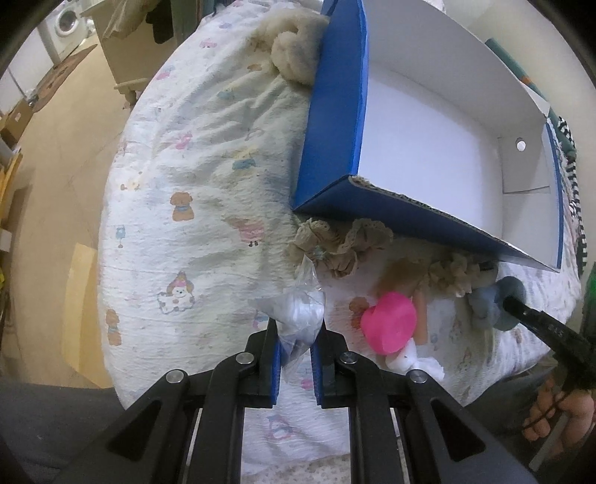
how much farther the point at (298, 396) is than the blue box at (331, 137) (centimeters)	4.2
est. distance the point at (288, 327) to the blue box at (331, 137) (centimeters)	9.7
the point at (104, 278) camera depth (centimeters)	13.7
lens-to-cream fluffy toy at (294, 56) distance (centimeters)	17.9
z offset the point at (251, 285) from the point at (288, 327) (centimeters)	8.3
